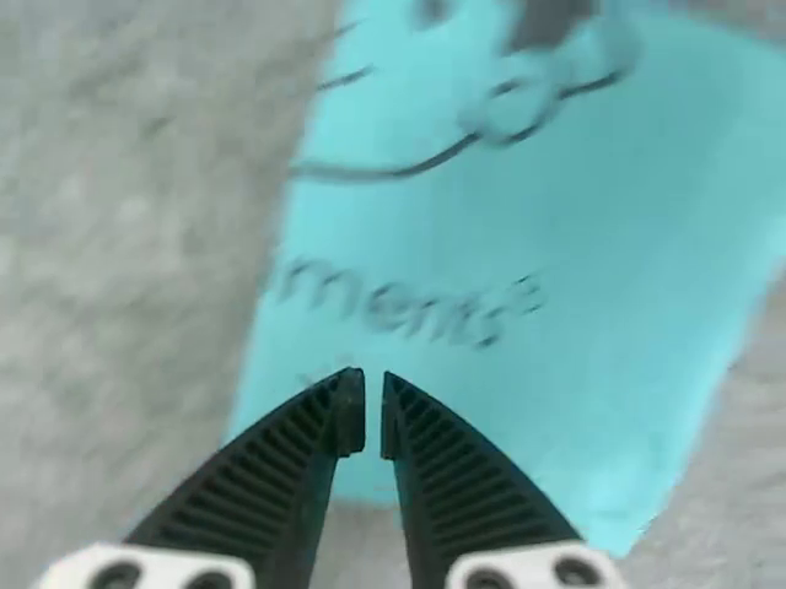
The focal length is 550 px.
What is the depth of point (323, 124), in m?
0.147
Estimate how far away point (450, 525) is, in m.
0.086
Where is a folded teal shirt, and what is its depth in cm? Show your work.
Position in the image: (554, 246)
Edges: (287, 200), (753, 314)
Span in pixels = √((753 - 287)² + (314 - 200)²) = 480 px
Actual span ≈ 14.5 cm
Depth = focal length × actual span / span in pixels = 550 × 14.5 / 480 = 16.6 cm
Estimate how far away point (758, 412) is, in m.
0.205
